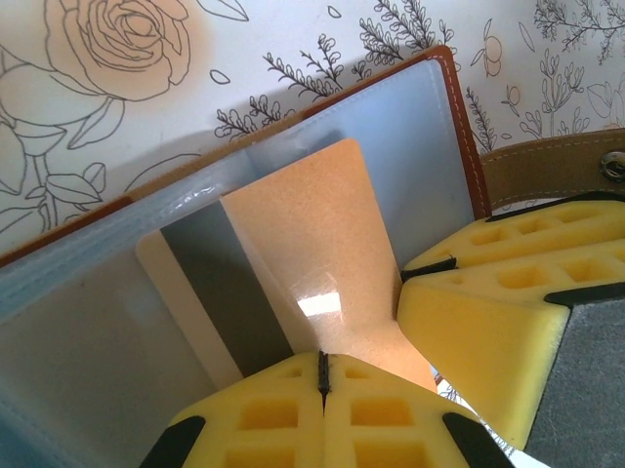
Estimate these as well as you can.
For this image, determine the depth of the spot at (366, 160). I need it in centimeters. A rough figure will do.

Roughly 10cm.

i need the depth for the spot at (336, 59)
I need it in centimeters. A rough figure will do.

Roughly 10cm.

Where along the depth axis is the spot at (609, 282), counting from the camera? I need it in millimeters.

Roughly 72mm.

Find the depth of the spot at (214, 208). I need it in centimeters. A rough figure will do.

Roughly 8cm.

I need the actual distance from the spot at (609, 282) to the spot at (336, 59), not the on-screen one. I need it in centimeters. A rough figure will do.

Roughly 8cm.

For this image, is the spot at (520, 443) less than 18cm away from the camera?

Yes.

